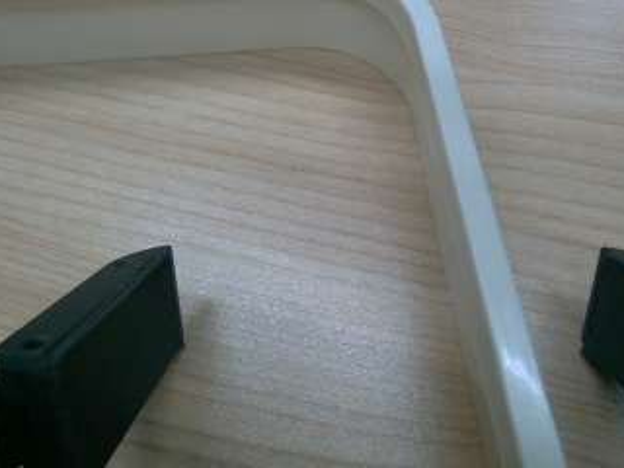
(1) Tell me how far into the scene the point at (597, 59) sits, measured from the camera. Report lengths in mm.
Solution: around 134 mm
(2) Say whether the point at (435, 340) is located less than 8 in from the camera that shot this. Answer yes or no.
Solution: yes
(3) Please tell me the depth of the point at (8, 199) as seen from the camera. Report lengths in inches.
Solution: around 4.9 in
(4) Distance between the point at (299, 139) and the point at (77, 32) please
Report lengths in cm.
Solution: around 8.0 cm
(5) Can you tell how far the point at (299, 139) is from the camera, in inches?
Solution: around 5.0 in
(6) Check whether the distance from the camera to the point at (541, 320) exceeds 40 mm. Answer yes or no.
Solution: yes
